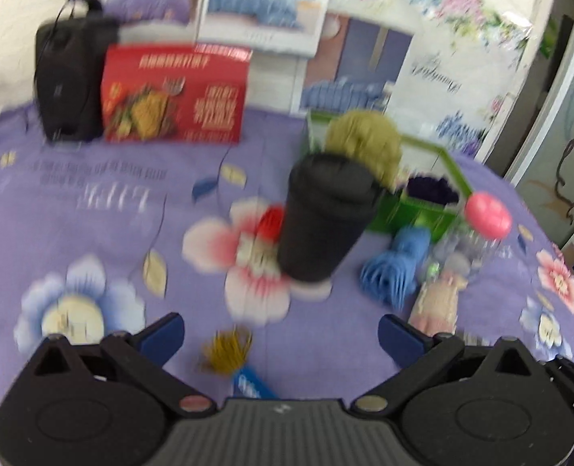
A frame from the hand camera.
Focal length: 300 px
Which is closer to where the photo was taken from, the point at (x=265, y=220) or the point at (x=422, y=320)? The point at (x=422, y=320).
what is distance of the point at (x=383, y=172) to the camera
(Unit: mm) 364 mm.
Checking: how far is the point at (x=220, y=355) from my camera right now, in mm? 206 mm.
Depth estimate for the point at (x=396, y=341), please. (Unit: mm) 113 mm.
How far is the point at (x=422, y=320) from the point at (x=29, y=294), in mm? 389 mm.
